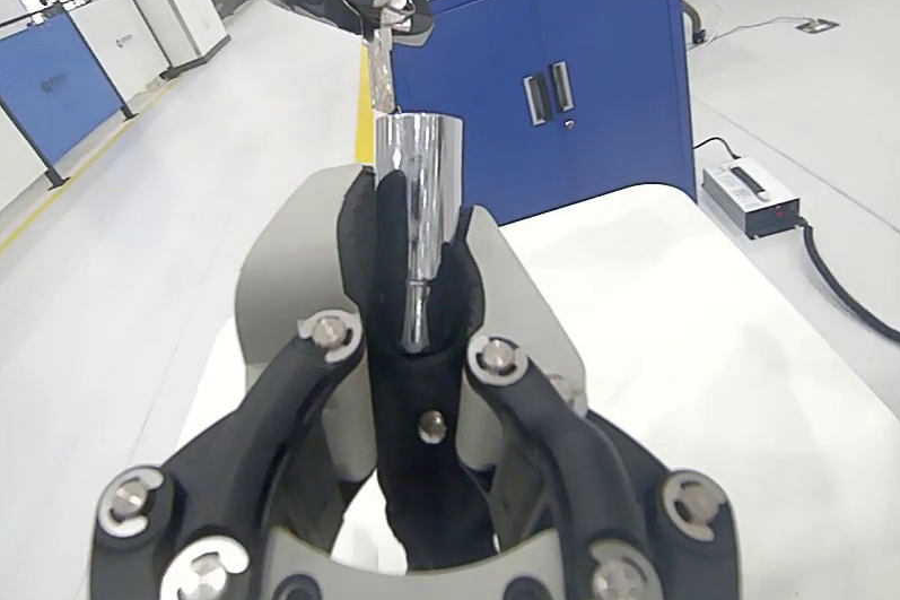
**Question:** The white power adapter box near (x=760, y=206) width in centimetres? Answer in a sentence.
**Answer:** To fit around the white power adapter box near (x=760, y=206), the fingers should spread 15.3 centimeters.

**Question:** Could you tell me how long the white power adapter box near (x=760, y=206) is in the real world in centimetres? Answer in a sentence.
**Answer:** Measured end to end, the white power adapter box near (x=760, y=206) is approximately 24.9 centimeters.

